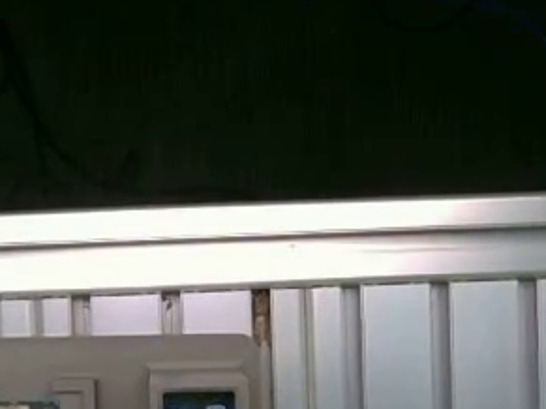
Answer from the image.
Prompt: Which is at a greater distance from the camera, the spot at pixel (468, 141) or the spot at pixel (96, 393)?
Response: The farther one is the spot at pixel (468, 141).

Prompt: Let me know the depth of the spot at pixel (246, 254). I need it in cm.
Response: The spot at pixel (246, 254) sits about 33.2 cm away.

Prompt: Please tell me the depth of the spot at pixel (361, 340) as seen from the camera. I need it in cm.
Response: Looks like 33.5 cm.

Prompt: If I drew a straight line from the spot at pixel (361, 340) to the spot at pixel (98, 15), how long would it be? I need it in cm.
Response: Around 96.4 cm.

